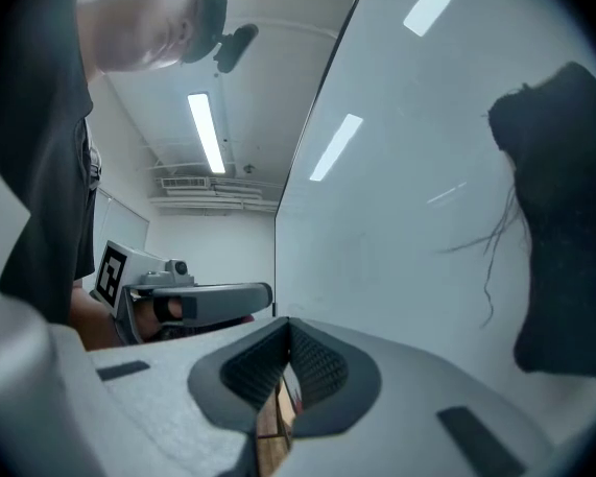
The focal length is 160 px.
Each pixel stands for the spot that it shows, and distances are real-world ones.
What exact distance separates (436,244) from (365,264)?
0.326ft

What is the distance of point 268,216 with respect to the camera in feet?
11.526

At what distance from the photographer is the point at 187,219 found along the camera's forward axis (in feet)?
10.150

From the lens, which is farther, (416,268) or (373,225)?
(373,225)

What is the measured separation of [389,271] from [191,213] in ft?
12.957

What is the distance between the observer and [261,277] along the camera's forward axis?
3.150 m

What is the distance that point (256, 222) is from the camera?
134.52 inches

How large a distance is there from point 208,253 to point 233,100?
2.749 meters

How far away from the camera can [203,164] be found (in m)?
2.566

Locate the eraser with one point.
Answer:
(572,227)

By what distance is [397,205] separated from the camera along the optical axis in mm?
150

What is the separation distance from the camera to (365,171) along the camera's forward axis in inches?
7.87

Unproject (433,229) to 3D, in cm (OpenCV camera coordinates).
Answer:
(11.4, -0.9, 10.9)

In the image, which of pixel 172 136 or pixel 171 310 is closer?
pixel 171 310

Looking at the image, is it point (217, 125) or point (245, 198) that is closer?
point (217, 125)

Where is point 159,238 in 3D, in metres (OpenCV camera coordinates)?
(-3.080, -0.020, 2.829)

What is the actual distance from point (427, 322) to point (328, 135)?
0.375 meters

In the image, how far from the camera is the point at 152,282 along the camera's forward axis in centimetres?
11.9
